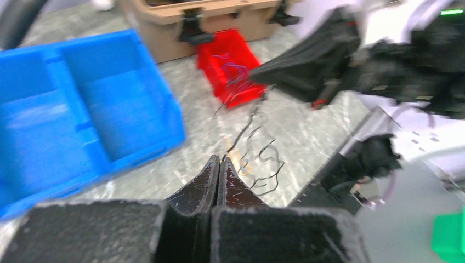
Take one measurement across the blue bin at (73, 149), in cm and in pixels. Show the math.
True size ≈ 25.4 cm
Edge pixels: (69, 40), (93, 183)
Size in pixels = √((93 − 69)² + (183 − 40)²) = 145 px
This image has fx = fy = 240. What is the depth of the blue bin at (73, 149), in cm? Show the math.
Distance from the camera = focal length × true size / size in pixels = 240 × 25.4 / 145 = 42.0 cm
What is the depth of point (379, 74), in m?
0.25
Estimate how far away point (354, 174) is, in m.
0.57
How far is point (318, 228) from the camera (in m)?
0.03
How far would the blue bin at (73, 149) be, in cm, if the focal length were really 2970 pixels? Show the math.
Distance from the camera = focal length × true size / size in pixels = 2970 × 25.4 / 145 = 520.3 cm
